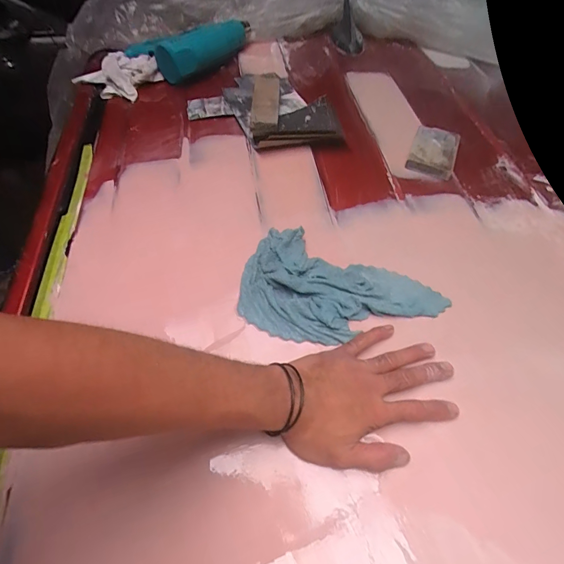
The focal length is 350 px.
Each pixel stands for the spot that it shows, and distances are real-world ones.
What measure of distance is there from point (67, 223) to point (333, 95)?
19.80 inches

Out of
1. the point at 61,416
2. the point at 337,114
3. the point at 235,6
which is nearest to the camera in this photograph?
the point at 61,416

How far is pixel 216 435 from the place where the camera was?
34.8cm

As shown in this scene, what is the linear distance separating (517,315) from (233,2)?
2.912 ft

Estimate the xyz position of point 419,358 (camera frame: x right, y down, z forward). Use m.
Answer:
(0.154, 0.085, 0.392)

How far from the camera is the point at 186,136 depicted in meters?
0.62

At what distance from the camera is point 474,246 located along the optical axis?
50.3 centimetres

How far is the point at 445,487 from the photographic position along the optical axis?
34.0 cm

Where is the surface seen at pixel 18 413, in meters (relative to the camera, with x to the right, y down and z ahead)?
(-0.141, 0.070, 0.188)

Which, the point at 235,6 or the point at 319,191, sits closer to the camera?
the point at 319,191

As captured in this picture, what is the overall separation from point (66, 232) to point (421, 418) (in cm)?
52.5

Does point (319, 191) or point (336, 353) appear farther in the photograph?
point (319, 191)

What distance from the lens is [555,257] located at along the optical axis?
496mm

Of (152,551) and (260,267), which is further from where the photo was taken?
(260,267)

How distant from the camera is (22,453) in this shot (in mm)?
354

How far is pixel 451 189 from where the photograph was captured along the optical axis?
0.55 m

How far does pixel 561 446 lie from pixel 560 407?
0.140 feet

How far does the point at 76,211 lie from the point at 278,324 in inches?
14.46

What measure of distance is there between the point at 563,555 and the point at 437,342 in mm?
213

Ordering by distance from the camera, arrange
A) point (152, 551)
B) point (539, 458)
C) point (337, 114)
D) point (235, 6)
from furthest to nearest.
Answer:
point (235, 6) > point (337, 114) > point (539, 458) > point (152, 551)

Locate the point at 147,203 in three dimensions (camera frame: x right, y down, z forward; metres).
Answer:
(-0.217, -0.127, 0.567)

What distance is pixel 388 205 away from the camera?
1.737 ft

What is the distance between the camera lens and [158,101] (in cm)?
72.8
